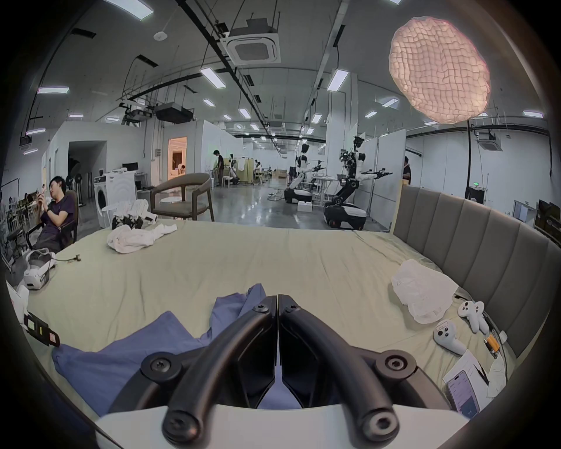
1. What's the range from the camera to pixel <262, 225>? (Unit: cm) Roughly is fine.
263 centimetres
2. Seen from the camera, which is farther off, pixel <229, 156> or pixel <357, 252>?
pixel <229, 156>
3. Tell me the distance from the viewpoint to pixel <274, 111>. (Unit: cm) Roughly is fine.
686 centimetres
4. Tell me: pixel <259, 125> or pixel <247, 341>, which is nearer the camera?
pixel <247, 341>
